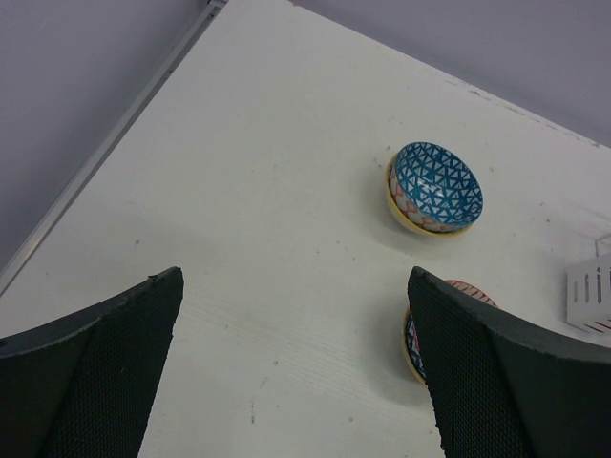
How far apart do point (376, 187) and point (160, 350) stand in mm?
396

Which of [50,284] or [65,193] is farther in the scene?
[65,193]

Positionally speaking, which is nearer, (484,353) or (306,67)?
(484,353)

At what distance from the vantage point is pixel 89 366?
0.09 metres

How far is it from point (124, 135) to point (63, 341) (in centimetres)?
42.4

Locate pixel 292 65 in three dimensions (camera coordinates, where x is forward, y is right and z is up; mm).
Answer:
(545, -28, 245)

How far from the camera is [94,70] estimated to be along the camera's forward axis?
419mm

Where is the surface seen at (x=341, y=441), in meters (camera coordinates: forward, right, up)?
(0.358, 0.029, -0.203)

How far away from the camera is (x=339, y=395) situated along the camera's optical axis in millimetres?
374

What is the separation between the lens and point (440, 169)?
0.47 m

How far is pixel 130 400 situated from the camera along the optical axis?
10.9 cm

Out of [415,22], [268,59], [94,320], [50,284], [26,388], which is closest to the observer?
[26,388]

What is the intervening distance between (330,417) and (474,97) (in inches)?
20.98

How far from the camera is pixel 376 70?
0.58 meters

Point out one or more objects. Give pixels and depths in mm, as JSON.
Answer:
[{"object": "blue bowl", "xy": [436, 188], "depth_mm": 477}]

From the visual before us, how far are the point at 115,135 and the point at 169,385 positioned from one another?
301 millimetres

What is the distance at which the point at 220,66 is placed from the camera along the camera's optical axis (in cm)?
51.5

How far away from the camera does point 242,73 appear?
517 millimetres
